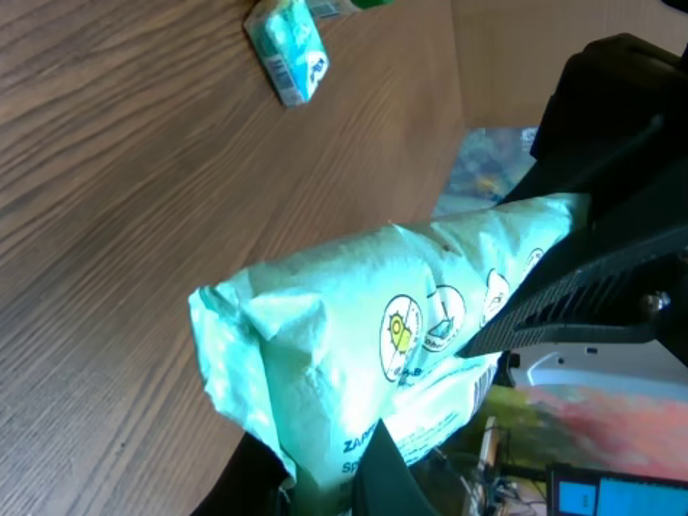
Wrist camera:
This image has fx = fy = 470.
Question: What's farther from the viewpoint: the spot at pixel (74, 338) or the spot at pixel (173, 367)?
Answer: The spot at pixel (173, 367).

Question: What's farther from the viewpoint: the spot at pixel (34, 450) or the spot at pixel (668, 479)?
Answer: The spot at pixel (668, 479).

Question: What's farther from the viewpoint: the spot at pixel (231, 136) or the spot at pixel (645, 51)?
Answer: The spot at pixel (231, 136).

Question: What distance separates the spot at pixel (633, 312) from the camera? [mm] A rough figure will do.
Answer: 141 millimeters.

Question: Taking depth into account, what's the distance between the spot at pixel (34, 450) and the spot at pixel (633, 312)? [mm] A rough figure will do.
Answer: 260 millimeters.

